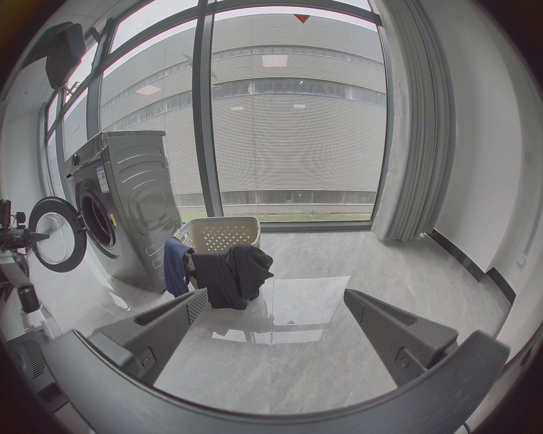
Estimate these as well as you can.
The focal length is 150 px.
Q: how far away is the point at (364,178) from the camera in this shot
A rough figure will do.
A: Maybe 113 centimeters.
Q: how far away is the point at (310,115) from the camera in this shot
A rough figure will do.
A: Maybe 94 centimeters.
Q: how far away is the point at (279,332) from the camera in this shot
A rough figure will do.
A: Maybe 52 centimeters.
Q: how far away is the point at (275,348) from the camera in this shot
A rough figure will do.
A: Maybe 46 centimeters.
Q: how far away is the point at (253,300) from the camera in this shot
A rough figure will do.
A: Maybe 67 centimeters.
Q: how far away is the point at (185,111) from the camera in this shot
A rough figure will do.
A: Maybe 88 centimeters.
